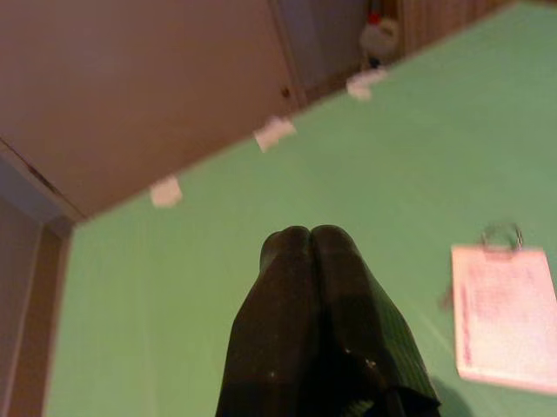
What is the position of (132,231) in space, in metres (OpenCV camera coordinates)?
(-0.155, 0.024, 0.369)

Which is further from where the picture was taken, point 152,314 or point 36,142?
point 36,142

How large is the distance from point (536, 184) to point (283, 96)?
838 millimetres

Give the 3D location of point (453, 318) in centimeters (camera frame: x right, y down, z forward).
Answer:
(10.3, 6.6, 21.1)

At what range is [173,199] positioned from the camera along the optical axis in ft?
1.247

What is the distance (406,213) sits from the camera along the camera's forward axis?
27.0cm

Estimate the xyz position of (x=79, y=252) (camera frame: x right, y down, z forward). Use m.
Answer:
(-0.216, 0.047, 0.378)

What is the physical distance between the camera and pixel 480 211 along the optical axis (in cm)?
24.9

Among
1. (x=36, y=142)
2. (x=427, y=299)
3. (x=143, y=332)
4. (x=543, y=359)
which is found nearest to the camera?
(x=543, y=359)

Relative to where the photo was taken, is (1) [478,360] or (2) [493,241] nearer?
(1) [478,360]

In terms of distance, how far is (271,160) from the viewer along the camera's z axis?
36.7 centimetres

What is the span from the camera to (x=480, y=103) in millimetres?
321

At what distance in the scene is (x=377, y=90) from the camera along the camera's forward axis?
386 mm

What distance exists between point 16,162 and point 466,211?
1.045 meters

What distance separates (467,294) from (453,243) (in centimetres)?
3.8

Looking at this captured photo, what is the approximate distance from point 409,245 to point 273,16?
810 millimetres

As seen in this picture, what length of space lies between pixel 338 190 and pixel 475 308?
141mm

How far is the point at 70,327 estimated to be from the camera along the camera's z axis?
312 millimetres

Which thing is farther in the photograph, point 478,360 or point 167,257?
point 167,257

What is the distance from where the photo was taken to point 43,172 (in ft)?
3.070

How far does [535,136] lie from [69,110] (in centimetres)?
95.2

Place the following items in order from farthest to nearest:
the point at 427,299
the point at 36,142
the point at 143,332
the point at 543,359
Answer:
the point at 36,142, the point at 143,332, the point at 427,299, the point at 543,359

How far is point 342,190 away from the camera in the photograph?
0.308 metres
